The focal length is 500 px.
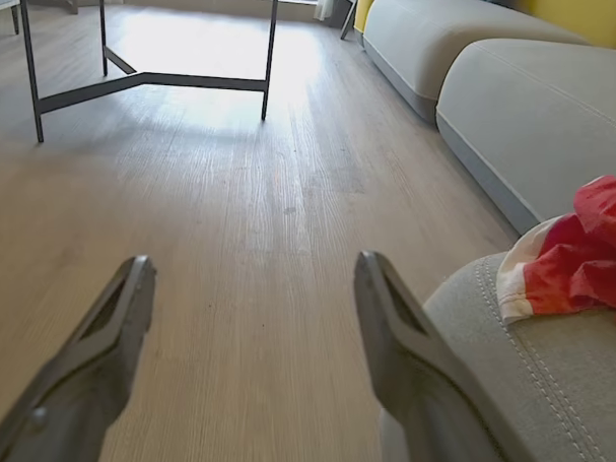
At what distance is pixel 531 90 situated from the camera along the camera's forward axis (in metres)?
1.108

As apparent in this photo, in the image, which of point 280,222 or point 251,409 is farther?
point 280,222

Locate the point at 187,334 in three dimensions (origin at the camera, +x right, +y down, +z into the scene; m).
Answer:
(-0.188, 0.162, 0.786)

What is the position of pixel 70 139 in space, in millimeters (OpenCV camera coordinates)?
(-661, -252, 1329)

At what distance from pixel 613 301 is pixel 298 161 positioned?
108.4cm

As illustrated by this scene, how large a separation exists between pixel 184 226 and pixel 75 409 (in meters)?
0.988

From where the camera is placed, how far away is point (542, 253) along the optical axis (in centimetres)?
39.3

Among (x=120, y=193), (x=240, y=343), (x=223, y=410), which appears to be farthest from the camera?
(x=120, y=193)

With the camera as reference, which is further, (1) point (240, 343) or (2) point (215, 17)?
(2) point (215, 17)

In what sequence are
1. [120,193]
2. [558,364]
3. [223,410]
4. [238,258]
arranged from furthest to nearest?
[120,193], [238,258], [223,410], [558,364]

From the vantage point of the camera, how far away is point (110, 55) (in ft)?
5.712

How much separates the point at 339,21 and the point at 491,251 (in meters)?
2.698

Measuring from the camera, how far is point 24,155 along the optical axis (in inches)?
48.10

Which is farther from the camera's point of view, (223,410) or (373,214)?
(373,214)

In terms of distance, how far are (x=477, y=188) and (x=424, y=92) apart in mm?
495

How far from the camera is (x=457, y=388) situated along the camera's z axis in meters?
0.078

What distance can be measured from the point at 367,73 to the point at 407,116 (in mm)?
569

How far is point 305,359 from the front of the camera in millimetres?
783

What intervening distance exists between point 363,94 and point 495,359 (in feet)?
5.755

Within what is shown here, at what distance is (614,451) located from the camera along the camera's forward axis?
0.284 meters

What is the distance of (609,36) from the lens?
1.661m

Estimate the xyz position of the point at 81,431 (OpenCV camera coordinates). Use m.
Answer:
(-0.035, 0.031, 0.077)

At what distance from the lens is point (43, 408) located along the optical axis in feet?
0.238
